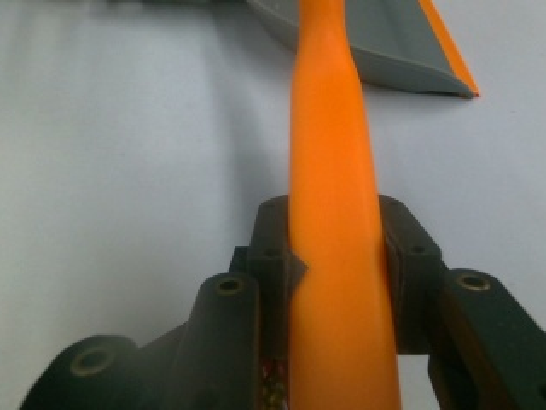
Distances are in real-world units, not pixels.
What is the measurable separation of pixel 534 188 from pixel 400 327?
15.4 centimetres

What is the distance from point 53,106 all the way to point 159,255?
0.340ft

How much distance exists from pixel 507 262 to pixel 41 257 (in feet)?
0.640

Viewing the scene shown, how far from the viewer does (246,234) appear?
159 millimetres

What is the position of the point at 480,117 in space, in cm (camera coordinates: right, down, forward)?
(12.0, -5.1, 20.7)

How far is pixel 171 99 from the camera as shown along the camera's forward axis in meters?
0.199

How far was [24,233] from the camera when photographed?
0.155 meters

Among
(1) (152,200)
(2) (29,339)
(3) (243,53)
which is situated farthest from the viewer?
(3) (243,53)

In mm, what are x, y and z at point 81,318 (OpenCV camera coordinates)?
(-70, 41, 138)

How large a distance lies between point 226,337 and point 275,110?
159mm

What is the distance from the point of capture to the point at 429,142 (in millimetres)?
194

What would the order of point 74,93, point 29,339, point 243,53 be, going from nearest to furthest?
point 29,339 → point 74,93 → point 243,53

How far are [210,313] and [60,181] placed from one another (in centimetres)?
13.7

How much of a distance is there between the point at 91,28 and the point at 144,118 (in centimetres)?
8.5

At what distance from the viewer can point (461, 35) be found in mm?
249

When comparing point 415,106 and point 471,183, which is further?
point 415,106

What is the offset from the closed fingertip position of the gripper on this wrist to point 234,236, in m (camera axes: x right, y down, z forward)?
(-0.031, 0.005, 0.046)

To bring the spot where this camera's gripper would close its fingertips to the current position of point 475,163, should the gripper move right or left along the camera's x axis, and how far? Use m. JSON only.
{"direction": "right", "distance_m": 0.091}

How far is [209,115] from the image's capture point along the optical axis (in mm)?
195

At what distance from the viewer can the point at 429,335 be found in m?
0.073

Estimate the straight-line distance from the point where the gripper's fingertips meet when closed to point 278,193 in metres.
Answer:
0.062

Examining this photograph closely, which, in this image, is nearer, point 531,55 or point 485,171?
point 485,171

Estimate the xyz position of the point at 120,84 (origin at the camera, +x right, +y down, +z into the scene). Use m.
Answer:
(-0.082, -0.065, 0.203)

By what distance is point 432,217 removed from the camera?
16.9 cm

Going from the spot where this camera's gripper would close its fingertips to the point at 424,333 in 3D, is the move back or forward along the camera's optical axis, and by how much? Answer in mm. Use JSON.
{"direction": "back", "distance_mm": 36}

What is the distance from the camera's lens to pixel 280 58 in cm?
22.3
